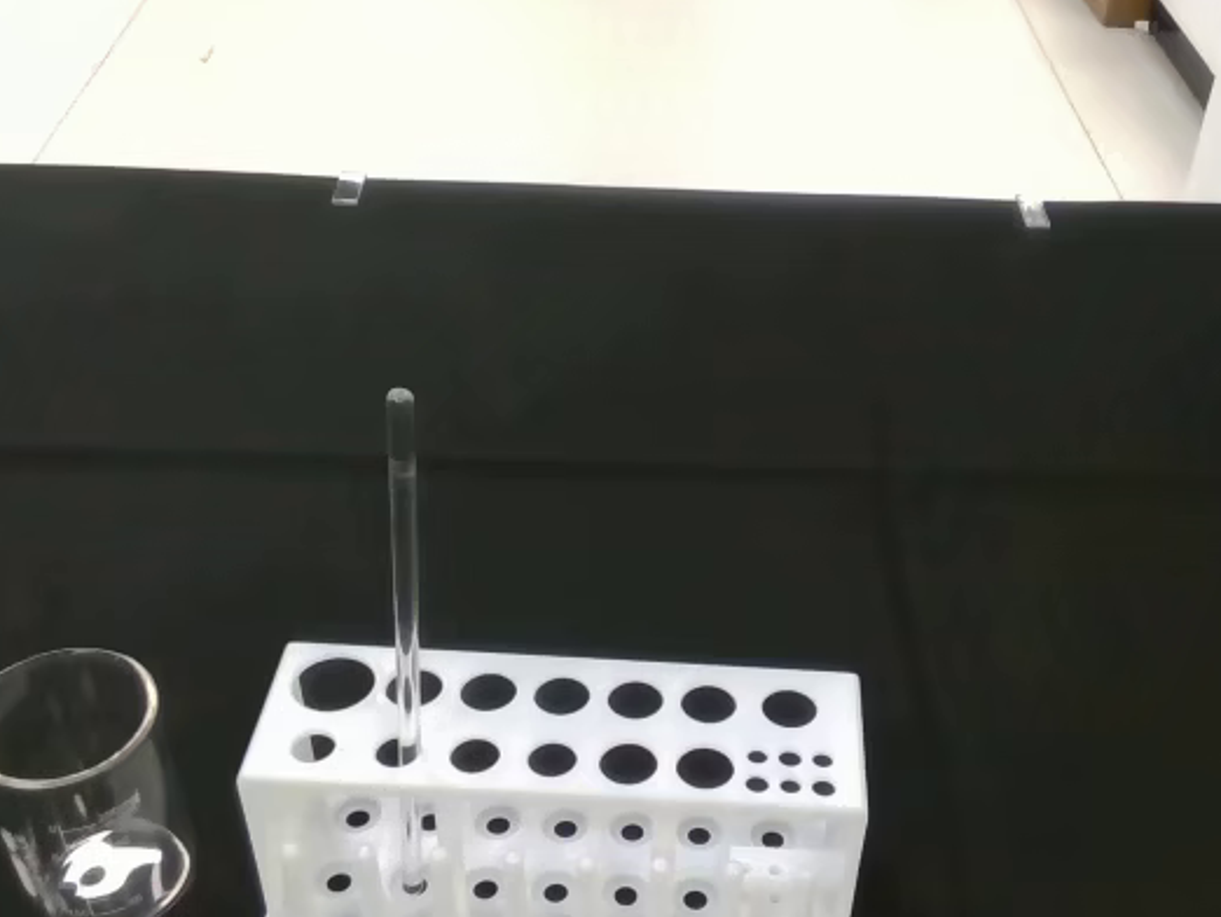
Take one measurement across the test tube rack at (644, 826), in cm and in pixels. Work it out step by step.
Real size: about 22.7 cm
Edge pixels: (247, 816), (861, 845)
Apparent size = sqrt((861 - 247)^2 + (845 - 816)^2) = 615 px
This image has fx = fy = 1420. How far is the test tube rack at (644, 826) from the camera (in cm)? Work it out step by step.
Distance = focal length * real size / apparent size = 1420 * 22.7 / 615 = 52.4 cm
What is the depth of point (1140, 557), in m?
0.767
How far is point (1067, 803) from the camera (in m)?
0.638
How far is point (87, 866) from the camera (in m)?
0.531
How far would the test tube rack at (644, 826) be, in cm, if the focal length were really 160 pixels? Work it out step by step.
Distance = focal length * real size / apparent size = 160 * 22.7 / 615 = 5.9 cm
